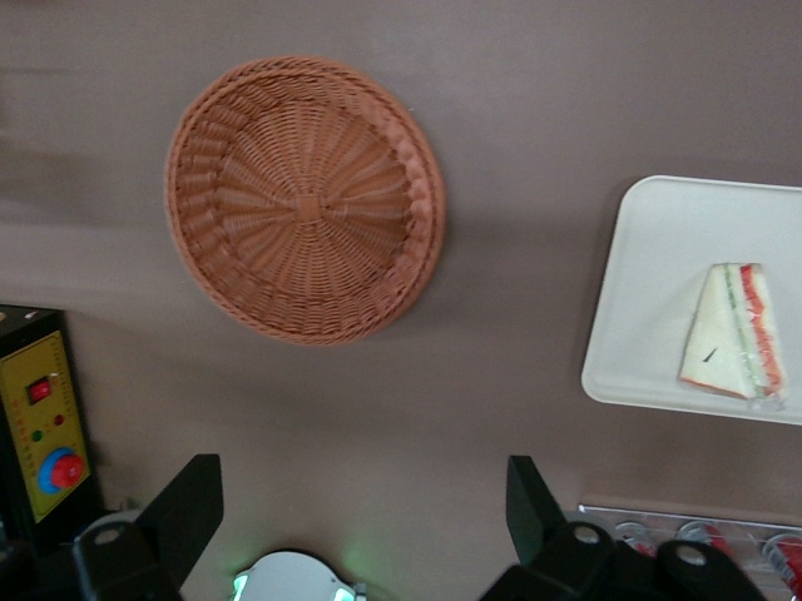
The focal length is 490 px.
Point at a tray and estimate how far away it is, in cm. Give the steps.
Position in the image: (652, 287)
Endpoints: (690, 413), (709, 180)
Size in pixels = √((709 − 690)² + (413 − 180)²) = 234 px
Actual size ≈ 27.0 cm
Depth = focal length × actual size ÷ size in pixels = 490 × 27.0 ÷ 234 = 56.5 cm
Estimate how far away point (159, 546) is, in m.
0.11
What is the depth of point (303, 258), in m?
0.56
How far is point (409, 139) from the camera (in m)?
0.46
